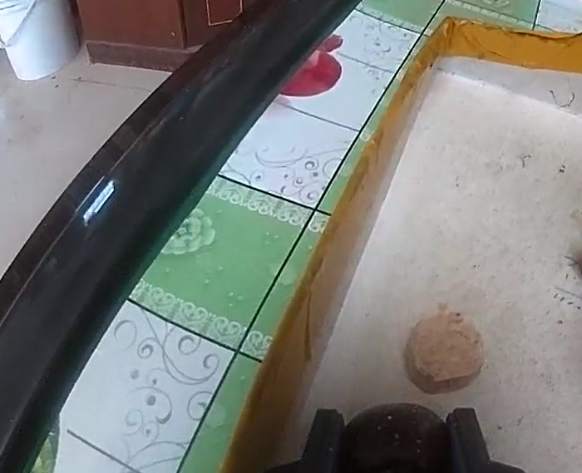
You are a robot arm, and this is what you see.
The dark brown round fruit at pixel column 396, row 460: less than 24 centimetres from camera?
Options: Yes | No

Yes

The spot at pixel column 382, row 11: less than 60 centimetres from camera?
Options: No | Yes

Yes

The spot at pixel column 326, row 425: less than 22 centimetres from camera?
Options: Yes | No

Yes

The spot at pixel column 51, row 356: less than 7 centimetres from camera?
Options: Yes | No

No

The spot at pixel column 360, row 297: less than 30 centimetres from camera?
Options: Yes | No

Yes

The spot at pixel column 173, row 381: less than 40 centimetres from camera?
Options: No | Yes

Yes

